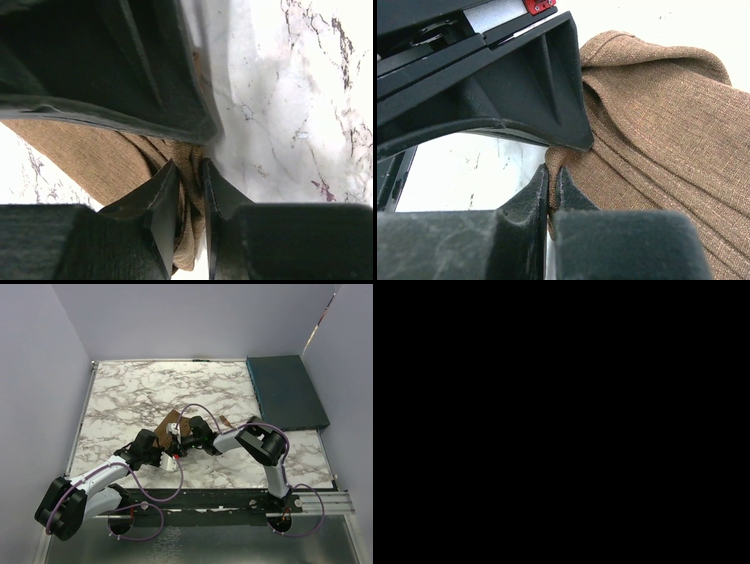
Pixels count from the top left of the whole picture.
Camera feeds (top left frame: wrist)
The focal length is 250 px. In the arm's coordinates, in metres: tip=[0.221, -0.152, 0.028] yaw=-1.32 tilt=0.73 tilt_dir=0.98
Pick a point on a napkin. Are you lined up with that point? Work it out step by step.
Napkin: pixel (94, 160)
Where the gripper would land if lowered vertically: (191, 163)
Gap right in the image ≈ -0.092 m
Gap up in the image ≈ -0.020 m
Image right, in the arm's axes = (cos(yaw), sin(yaw)) = (cos(-1.32), sin(-1.32)) = (0.248, -0.969)
Image up, in the arm's axes = (-sin(yaw), cos(yaw)) = (0.969, 0.248)
Move = gap right · image right + gap up · image up = -0.092 · (0.248, -0.969) + (-0.020) · (0.969, 0.248) = (-0.042, 0.084) m
Target = tip + move = (0.221, -0.152) + (-0.042, 0.084) = (0.179, -0.068) m
Distance to move = √((-0.042)² + 0.084²) = 0.094 m
Lined up (within 0.02 m)? 0.094 ≥ 0.02, so no
